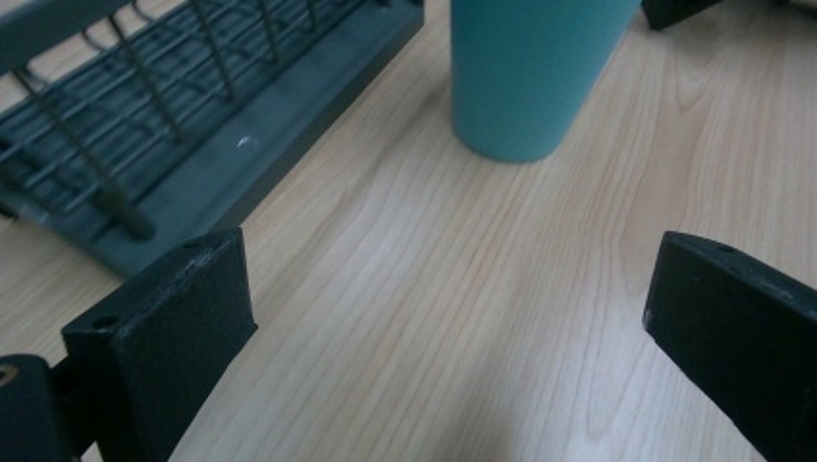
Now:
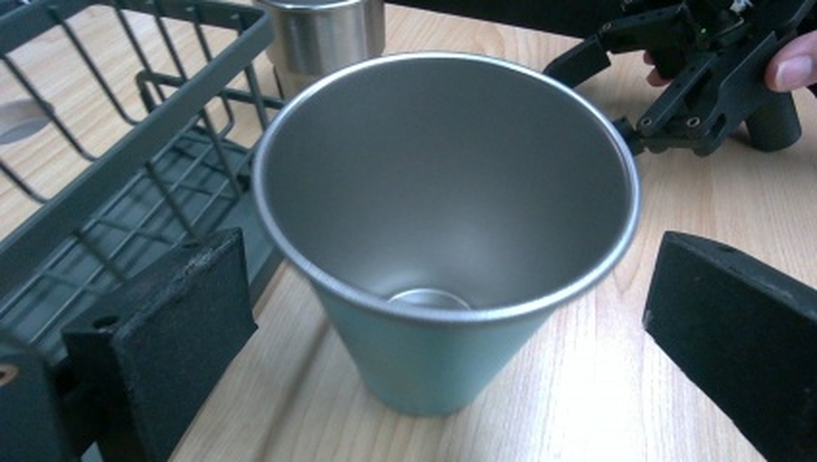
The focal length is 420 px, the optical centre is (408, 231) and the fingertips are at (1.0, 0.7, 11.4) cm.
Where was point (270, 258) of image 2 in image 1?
[404, 29]
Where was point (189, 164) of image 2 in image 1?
out of view
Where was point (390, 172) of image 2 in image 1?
out of view
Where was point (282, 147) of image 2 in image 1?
out of view
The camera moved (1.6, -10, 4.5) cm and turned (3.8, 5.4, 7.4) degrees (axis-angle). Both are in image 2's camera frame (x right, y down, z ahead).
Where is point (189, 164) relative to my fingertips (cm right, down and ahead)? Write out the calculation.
In image 1: out of view, so can't triangulate
Depth ≈ 21.5 cm
Right of the camera = (x − centre x) × depth ÷ focal length = (189 − 408) × 21.5 ÷ 420 = -11.2 cm
Down from the camera = (y − centre y) × depth ÷ focal length = (164 − 231) × 21.5 ÷ 420 = -3.4 cm
From the fingertips = (right, down, depth) − fingertips = (-11.2, -3.4, 21.5) − (1.0, 0.7, 11.4) = (-12.2, -4.1, 10.1) cm
If I closed now, would that point be between the fingertips? no
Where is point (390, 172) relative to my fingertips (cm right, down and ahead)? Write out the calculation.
In image 1: out of view, so can't triangulate
Depth ≈ 14.5 cm
Right of the camera = (x − centre x) × depth ÷ focal length = (390 − 408) × 14.5 ÷ 420 = -0.6 cm
Down from the camera = (y − centre y) × depth ÷ focal length = (172 − 231) × 14.5 ÷ 420 = -2.0 cm
From the fingertips = (right, down, depth) − fingertips = (-0.6, -2.0, 14.5) − (1.0, 0.7, 11.4) = (-1.6, -2.7, 3.1) cm
If I closed now, would that point be between the fingertips? no
